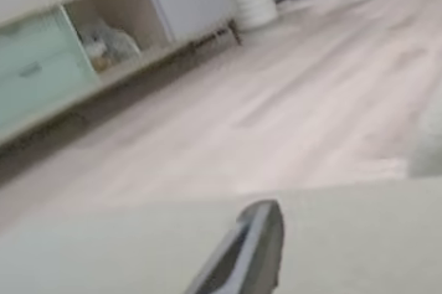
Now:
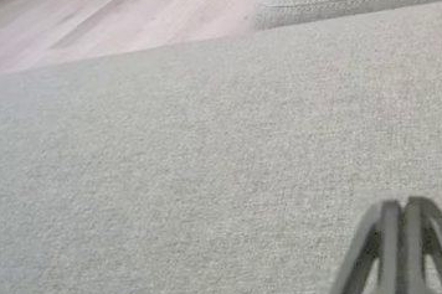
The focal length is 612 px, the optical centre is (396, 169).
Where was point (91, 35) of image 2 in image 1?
[268, 115]
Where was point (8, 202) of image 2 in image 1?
out of view
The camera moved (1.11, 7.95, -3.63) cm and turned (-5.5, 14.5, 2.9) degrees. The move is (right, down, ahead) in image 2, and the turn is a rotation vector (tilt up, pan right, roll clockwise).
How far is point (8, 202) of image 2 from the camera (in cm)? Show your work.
Same point in image 1: out of view, so can't triangulate
Depth by eye ≈ 29.7 cm
